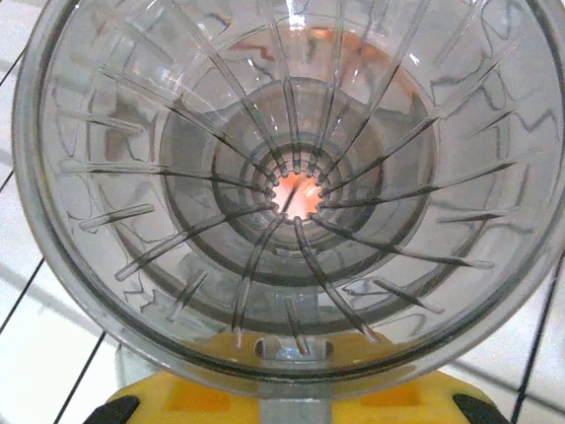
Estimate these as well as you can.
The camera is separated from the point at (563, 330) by 251 mm.
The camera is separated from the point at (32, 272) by 366 mm.
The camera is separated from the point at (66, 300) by 348 mm.
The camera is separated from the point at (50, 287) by 356 mm.
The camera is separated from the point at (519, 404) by 245 mm.
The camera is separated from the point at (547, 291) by 261 mm.
